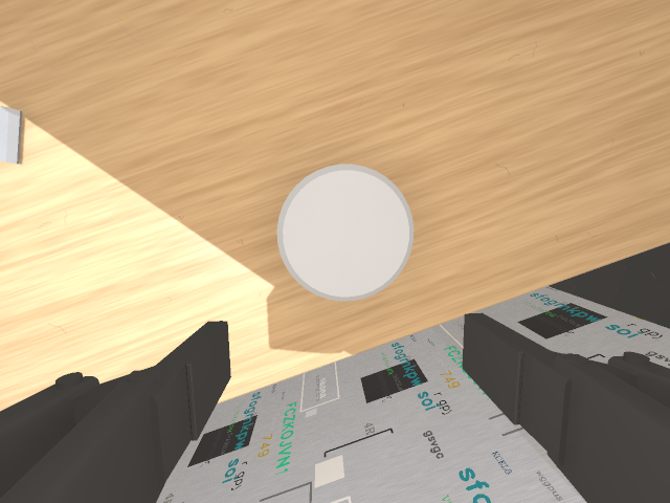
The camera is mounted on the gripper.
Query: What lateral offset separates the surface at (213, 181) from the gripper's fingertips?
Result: Left 3.3 inches.
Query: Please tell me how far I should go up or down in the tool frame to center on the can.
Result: Up 1.5 inches.
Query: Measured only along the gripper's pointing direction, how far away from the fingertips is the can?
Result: 2.9 inches.
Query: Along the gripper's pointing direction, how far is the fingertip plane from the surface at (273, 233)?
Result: 4.3 inches.
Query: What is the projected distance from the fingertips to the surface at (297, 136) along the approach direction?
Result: 4.2 inches.
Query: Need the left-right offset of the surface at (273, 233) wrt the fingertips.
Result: Left 1.7 inches.
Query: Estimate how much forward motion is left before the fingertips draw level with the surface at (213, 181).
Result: 4.2 inches.
